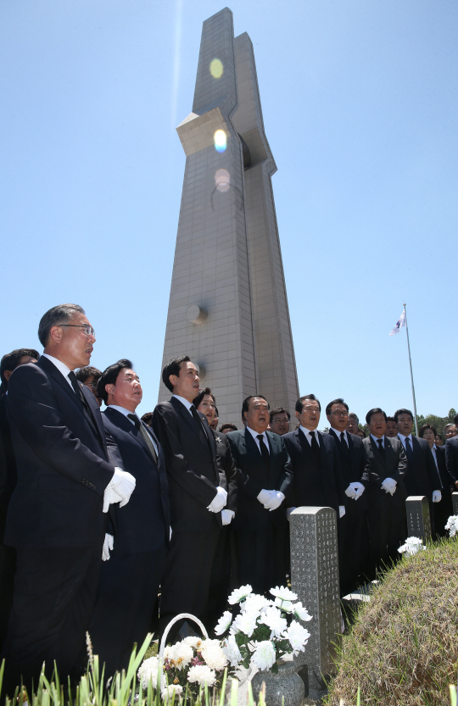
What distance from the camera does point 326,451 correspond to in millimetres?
5227

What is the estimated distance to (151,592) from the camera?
9.76 feet

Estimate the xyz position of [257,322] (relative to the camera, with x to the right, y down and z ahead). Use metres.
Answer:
(1.07, -1.15, 17.12)

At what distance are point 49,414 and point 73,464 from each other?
0.31 metres

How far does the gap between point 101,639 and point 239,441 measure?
8.36ft

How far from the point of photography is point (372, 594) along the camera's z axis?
3.52m

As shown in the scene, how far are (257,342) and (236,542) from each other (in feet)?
40.3

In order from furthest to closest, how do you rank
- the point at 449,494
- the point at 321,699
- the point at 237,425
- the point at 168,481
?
the point at 237,425 → the point at 449,494 → the point at 168,481 → the point at 321,699

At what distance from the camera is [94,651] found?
8.78 feet

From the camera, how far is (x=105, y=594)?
285 centimetres

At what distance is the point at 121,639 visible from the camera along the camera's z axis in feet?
9.11

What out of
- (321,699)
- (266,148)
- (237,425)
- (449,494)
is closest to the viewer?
(321,699)

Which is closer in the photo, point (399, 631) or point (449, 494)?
point (399, 631)

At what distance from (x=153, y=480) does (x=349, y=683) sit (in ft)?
5.66

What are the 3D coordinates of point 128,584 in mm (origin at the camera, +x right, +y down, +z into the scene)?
(-643, 1481, 2896)

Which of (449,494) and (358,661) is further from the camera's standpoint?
(449,494)

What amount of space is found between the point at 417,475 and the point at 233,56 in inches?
752

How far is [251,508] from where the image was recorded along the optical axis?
462 centimetres

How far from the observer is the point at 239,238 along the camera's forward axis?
16031 millimetres

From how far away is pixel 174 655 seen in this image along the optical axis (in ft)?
6.93

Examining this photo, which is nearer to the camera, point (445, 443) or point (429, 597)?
point (429, 597)

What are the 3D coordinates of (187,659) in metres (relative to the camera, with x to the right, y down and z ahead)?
(-0.19, 1.42, 2.10)

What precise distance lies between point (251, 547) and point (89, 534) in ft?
8.25
